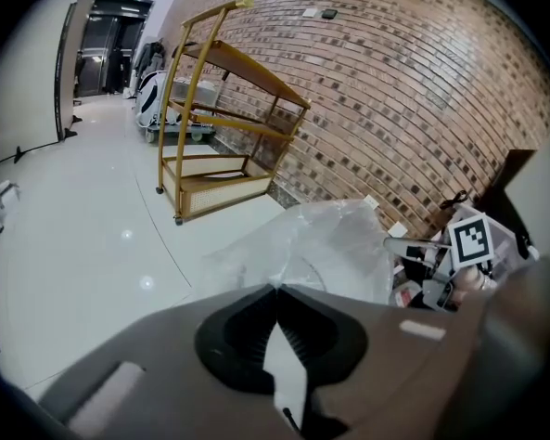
Question: Tell me if the spot at pixel (x=314, y=151) is farther away than the spot at pixel (x=268, y=161). Reply YES or NO.
Answer: NO

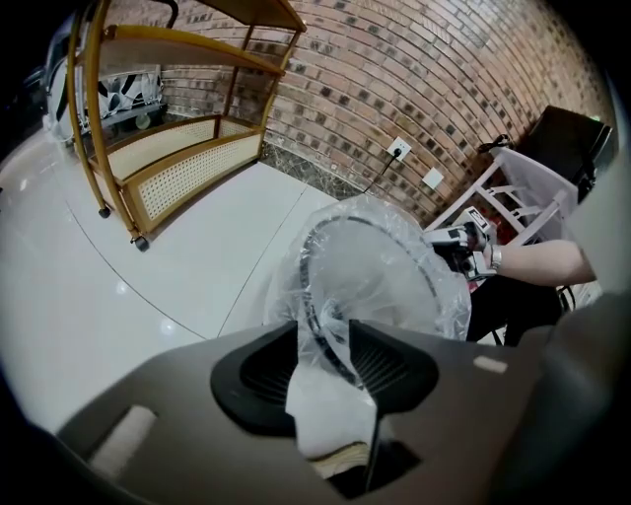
Question: Tell me if the spot at pixel (x=220, y=249) is farther away than the spot at pixel (x=428, y=188). Reply YES or NO.
Answer: NO

